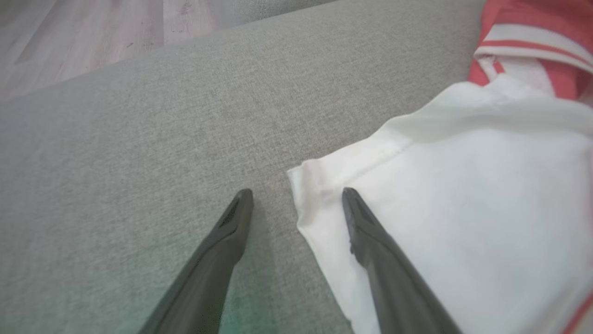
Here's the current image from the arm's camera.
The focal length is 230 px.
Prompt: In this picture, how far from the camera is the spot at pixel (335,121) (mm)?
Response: 124 mm

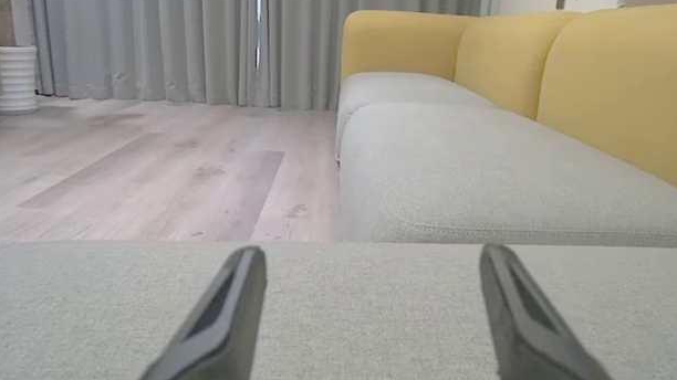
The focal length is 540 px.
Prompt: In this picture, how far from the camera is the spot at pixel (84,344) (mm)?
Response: 329 mm

